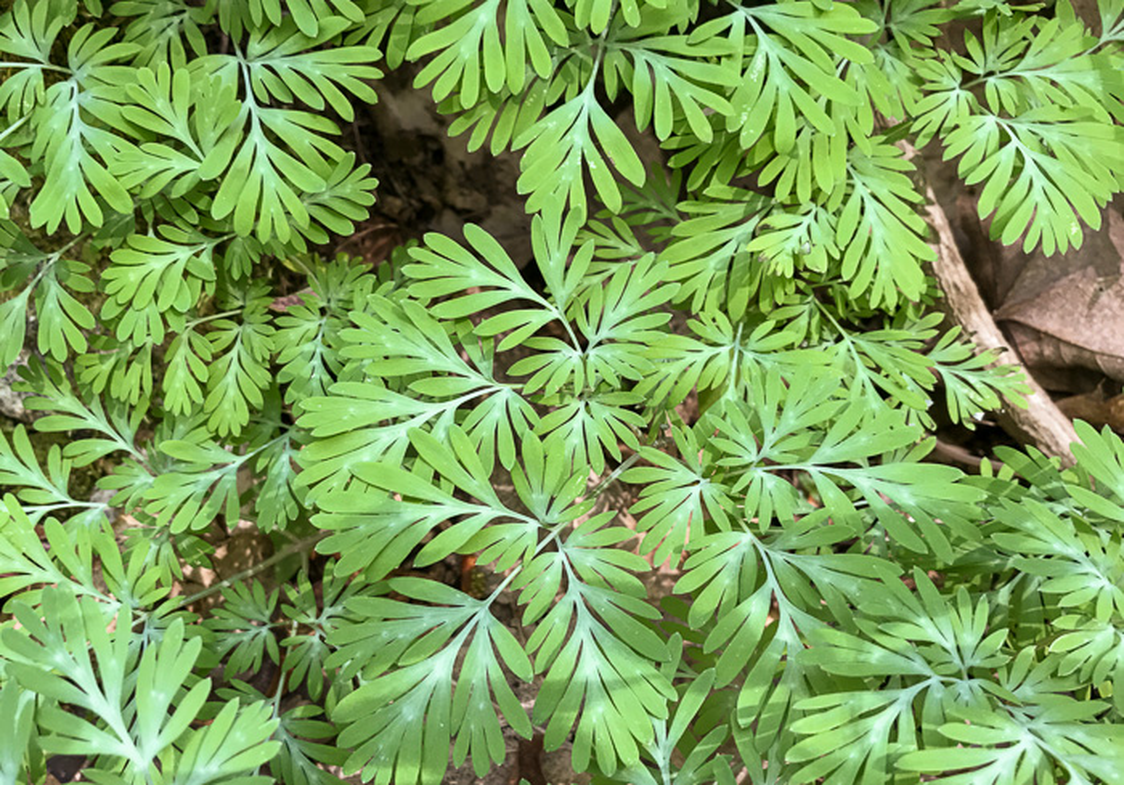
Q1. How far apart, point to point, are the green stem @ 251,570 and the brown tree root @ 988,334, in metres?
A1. 0.205 metres.

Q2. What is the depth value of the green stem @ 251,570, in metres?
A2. 0.213 metres.

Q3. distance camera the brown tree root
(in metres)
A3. 0.242 metres.

